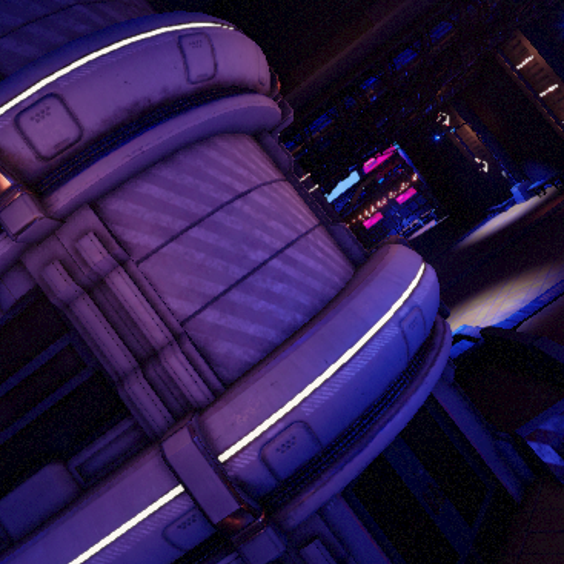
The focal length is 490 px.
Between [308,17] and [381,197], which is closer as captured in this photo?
[308,17]

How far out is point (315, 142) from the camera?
1819 centimetres

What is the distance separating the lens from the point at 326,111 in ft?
58.1

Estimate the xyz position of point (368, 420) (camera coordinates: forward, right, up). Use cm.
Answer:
(632, 101, -171)

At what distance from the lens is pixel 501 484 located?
29.0 ft

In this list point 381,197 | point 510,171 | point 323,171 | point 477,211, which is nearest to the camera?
point 323,171

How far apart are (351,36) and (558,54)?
14.1m

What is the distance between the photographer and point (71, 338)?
21.1ft

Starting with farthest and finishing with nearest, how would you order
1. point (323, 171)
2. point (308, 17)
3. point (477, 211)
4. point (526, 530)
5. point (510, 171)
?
point (477, 211) > point (510, 171) > point (323, 171) > point (308, 17) > point (526, 530)

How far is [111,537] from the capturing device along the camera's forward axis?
535cm

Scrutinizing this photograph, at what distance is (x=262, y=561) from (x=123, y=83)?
5791 mm

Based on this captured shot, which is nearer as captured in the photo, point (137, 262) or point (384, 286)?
point (137, 262)

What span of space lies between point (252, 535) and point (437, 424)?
432 cm

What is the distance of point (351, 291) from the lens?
22.4 feet

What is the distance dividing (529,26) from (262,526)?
2520cm

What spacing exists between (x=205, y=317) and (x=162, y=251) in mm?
1055

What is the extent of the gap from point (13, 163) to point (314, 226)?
4744 mm

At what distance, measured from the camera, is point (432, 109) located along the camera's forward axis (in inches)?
1124

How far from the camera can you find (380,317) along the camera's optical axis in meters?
6.38

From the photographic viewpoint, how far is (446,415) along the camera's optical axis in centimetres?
883

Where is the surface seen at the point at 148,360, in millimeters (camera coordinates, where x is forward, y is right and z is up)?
(6235, -1772, -1030)

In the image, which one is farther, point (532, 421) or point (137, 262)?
point (532, 421)

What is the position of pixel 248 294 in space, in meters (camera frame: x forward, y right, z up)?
(6.69, -0.50, -0.17)
